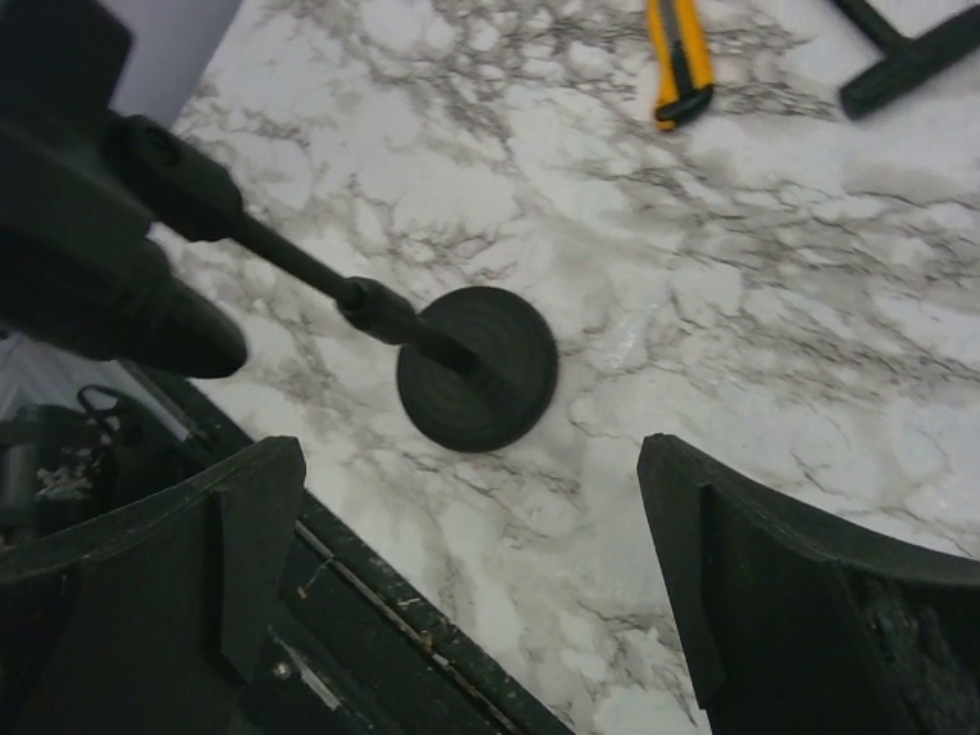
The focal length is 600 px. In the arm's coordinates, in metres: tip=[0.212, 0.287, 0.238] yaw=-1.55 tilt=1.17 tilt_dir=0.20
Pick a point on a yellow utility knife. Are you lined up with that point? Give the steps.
Yellow utility knife: at (685, 83)
Where the gripper would land if it went straight down: (639, 493)
Error right in the picture ~ 0.052 m
Error up in the picture ~ 0.243 m
Picture right, in the arm's axes = (cos(yaw), sin(yaw)) = (cos(-1.55), sin(-1.55)) = (0.021, -1.000)
Picture up, in the arm's axes = (-sin(yaw), cos(yaw)) = (1.000, 0.021)
Move = error right * picture right + error up * picture up = 0.052 * (0.021, -1.000) + 0.243 * (1.000, 0.021) = (0.244, -0.047) m
Goal = tip + move = (0.212, 0.287) + (0.244, -0.047) = (0.456, 0.240) m
Length of the move = sqrt(0.244**2 + (-0.047)**2) = 0.248 m
Lined up (within 0.02 m)? 0.248 >= 0.02, so no
